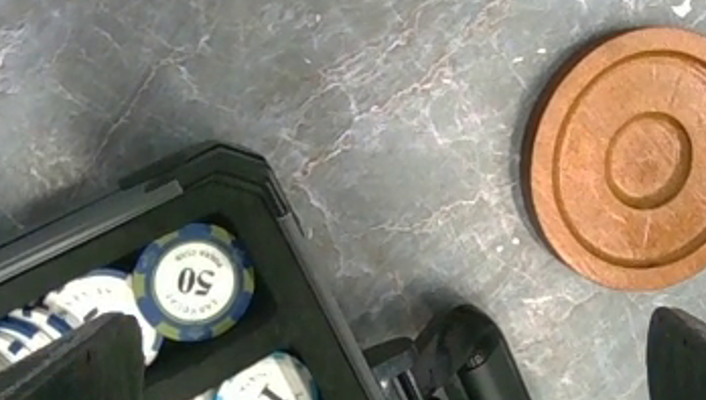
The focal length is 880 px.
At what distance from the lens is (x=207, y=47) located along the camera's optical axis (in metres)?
0.32

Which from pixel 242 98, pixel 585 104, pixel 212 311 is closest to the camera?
pixel 212 311

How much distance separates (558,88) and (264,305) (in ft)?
0.47

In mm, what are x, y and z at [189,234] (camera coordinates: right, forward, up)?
(-53, 290, -11)

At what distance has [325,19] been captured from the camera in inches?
12.78

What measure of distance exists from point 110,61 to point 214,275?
0.276 feet

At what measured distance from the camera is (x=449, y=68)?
0.34 metres

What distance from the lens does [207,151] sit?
29.0 cm

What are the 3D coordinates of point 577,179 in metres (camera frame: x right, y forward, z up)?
(0.091, 0.351, 0.008)

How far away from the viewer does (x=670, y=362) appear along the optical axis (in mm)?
132

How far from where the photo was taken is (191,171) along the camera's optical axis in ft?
0.91

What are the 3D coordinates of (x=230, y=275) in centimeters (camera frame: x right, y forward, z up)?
(-4.1, 29.5, -2.5)

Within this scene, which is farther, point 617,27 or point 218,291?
point 617,27

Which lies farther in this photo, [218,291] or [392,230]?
[392,230]

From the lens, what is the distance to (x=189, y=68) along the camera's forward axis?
0.32m

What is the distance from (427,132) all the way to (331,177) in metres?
0.04

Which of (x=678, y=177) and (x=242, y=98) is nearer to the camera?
(x=242, y=98)

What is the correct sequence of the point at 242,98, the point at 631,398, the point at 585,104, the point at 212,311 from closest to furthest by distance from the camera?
the point at 212,311 < the point at 242,98 < the point at 585,104 < the point at 631,398

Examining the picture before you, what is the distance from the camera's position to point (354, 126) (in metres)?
0.34

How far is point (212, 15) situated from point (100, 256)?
0.10 m

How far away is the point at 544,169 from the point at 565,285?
5.5 centimetres

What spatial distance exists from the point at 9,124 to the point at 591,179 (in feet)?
0.72

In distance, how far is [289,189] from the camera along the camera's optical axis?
33.4cm
